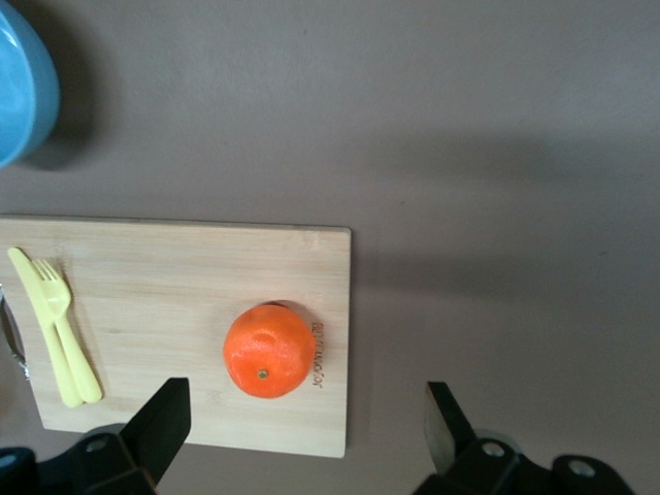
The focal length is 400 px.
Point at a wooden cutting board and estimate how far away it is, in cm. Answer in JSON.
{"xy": [161, 289], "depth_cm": 35.9}
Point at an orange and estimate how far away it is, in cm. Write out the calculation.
Location: (269, 348)
Edge pixels: (236, 319), (300, 383)
Span in pixels = sqrt((300 - 236)^2 + (383 - 319)^2) = 91 px
Physical span ≈ 7.3 cm
Depth = focal length * physical span / span in pixels = 400 * 7.3 / 91 = 32.1 cm
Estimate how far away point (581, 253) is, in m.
0.326
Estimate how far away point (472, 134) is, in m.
0.303
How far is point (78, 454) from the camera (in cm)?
10.2
